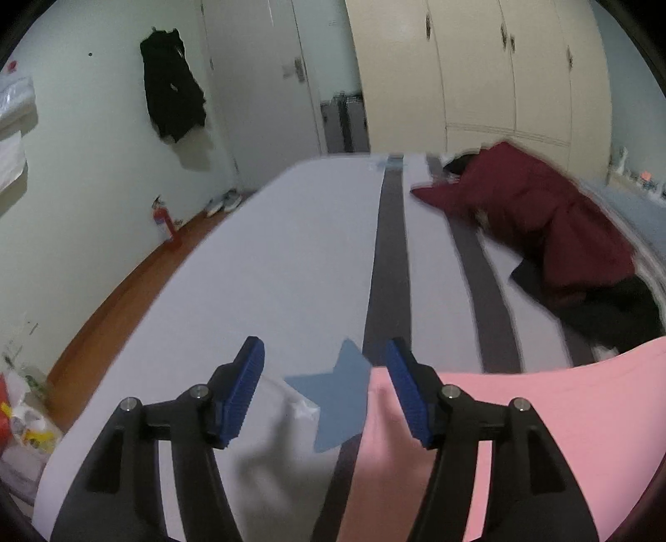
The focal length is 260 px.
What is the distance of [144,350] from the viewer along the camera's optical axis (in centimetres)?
22.4

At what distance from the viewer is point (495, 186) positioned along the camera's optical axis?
10.73 inches

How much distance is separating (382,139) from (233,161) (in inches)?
54.53

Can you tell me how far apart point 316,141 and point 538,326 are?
1.839 metres

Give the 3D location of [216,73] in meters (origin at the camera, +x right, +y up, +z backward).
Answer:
(-0.881, 1.596, -1.452)

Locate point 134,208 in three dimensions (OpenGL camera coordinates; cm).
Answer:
(-115.8, 38.7, -119.3)

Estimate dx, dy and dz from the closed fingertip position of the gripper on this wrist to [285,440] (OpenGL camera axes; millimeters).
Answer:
(-27, -78, -13)

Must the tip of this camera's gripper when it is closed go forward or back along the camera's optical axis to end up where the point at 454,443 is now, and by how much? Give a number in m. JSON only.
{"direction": "back", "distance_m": 0.079}

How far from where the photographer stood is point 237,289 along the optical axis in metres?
0.283

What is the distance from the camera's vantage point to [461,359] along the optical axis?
16.7 centimetres

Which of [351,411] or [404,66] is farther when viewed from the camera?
[404,66]

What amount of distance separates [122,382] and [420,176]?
59.9 cm

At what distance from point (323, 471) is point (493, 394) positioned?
124 mm

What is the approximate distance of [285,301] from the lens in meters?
0.255

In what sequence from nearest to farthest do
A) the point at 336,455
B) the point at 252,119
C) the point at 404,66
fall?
the point at 336,455 → the point at 404,66 → the point at 252,119

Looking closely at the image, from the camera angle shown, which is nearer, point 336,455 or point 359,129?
point 336,455

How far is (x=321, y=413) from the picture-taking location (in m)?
0.158

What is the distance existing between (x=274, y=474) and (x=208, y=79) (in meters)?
2.361

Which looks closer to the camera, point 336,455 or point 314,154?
point 336,455

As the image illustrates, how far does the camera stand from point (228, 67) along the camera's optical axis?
1.411 m

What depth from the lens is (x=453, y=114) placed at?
0.935 meters

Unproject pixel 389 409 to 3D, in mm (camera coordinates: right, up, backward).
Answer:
(41, -90, -147)

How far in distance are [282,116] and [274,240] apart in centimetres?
169.7

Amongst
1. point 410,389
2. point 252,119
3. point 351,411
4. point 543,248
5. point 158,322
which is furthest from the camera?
point 252,119

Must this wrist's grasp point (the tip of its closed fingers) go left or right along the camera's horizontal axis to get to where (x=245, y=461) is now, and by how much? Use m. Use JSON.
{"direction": "left", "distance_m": 0.054}

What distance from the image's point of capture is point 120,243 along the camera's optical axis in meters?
1.126

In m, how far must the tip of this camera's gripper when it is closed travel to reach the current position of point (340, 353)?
0.073
